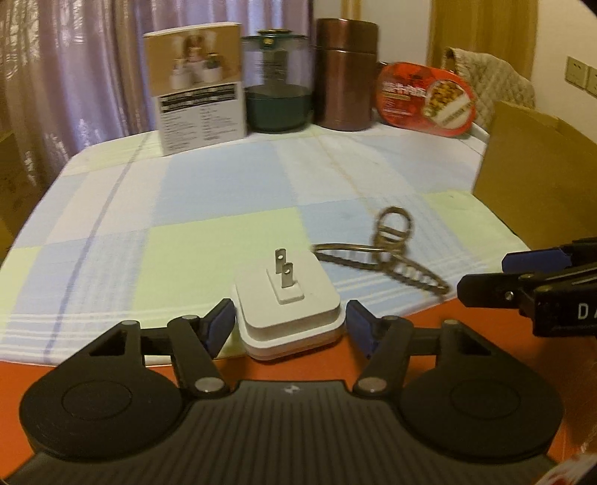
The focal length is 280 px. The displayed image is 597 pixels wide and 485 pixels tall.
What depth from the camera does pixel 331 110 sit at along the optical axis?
0.419 metres

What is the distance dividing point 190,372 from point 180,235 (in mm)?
191

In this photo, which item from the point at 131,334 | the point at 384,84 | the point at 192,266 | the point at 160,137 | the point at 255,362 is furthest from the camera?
the point at 384,84

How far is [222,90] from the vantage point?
341 millimetres

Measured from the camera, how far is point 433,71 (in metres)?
0.397

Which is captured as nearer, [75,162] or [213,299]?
[213,299]

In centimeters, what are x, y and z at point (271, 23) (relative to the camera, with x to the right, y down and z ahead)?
(-9.1, -96.0, 98.0)

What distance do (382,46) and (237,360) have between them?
817mm

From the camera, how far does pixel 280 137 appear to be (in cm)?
40.4

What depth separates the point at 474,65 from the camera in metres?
0.444

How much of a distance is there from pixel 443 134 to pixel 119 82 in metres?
1.236

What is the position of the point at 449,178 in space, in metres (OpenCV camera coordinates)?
(0.209, -0.080, 0.326)

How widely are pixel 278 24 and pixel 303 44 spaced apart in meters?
0.942

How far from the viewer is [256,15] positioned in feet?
2.968

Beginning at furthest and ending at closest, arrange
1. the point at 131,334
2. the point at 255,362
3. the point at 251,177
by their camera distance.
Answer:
the point at 251,177, the point at 255,362, the point at 131,334

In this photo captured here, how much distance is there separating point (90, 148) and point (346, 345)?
54.1cm

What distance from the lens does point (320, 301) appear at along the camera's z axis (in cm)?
14.5

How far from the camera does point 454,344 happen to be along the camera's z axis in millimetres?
73

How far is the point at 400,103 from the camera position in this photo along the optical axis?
1.437 feet

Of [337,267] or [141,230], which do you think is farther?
[141,230]

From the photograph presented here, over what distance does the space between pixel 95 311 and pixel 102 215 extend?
13.5 centimetres

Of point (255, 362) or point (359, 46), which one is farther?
point (359, 46)

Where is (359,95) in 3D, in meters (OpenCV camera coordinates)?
(0.108, -0.231, 0.403)
